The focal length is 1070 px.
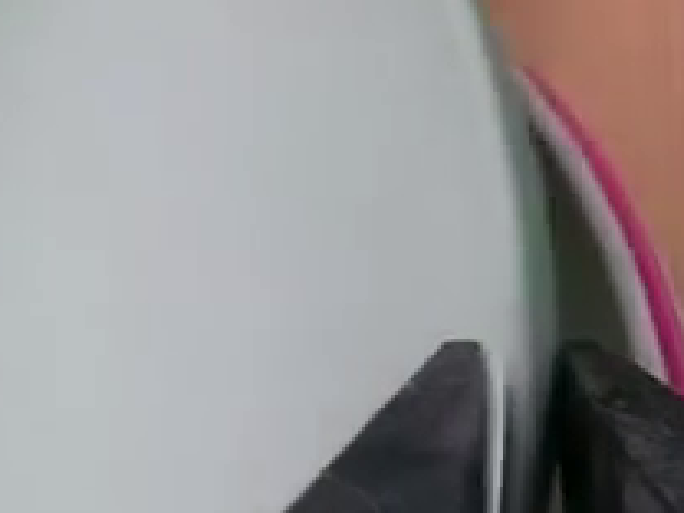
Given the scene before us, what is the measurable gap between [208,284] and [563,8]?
76mm

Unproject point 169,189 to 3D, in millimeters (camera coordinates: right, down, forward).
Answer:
(-28, -11, 176)

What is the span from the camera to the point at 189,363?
17.0 cm

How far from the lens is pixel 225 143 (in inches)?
6.58

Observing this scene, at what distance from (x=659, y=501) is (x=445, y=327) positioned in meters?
0.056

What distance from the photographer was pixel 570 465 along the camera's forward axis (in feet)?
0.336

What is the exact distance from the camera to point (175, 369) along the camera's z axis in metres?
0.172

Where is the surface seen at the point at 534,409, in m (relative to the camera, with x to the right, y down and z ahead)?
(0.019, 0.015, 0.105)

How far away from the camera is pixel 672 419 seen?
0.085 m

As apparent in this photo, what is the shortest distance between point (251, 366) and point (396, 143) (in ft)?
0.142

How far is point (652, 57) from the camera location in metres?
0.168

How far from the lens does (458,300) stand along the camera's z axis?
12.7 centimetres

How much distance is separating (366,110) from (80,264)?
7.0 cm

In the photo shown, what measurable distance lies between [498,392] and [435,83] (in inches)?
1.76

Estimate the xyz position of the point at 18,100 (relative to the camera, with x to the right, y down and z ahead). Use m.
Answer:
(-0.059, -0.029, 0.199)

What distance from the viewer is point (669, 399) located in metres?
0.089

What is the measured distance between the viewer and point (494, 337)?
0.114 metres

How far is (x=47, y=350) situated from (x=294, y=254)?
0.059 m
